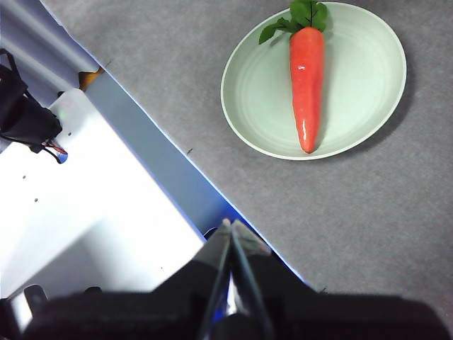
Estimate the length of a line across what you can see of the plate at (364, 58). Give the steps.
Actual size ≈ 19.7 cm
Edge pixels: (221, 100), (405, 64)
Size in pixels = sqrt((405 - 221)^2 + (100 - 64)^2) = 187 px
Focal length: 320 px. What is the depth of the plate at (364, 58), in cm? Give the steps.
Depth = focal length * actual size / size in pixels = 320 * 19.7 / 187 = 33.7 cm
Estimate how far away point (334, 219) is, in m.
0.318
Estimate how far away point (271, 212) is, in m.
0.340
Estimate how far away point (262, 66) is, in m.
0.404
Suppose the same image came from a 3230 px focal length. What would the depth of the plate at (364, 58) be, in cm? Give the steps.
Depth = focal length * actual size / size in pixels = 3230 * 19.7 / 187 = 340.3 cm
